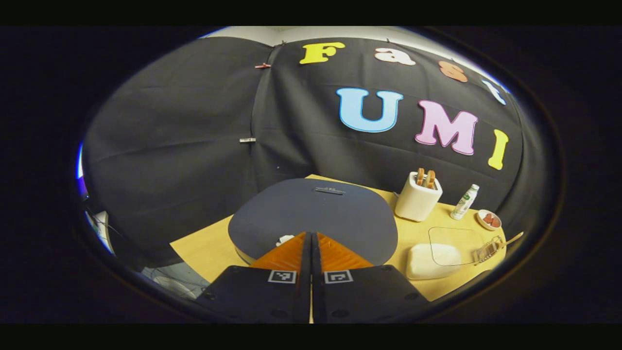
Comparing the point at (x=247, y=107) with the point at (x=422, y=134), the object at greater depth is the point at (x=247, y=107).
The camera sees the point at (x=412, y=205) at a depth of 18.6 in.
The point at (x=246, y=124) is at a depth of 36.1 in.
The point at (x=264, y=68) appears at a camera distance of 30.5 in.
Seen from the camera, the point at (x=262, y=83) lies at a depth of 32.2 in.
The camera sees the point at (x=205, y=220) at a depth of 34.0 in.
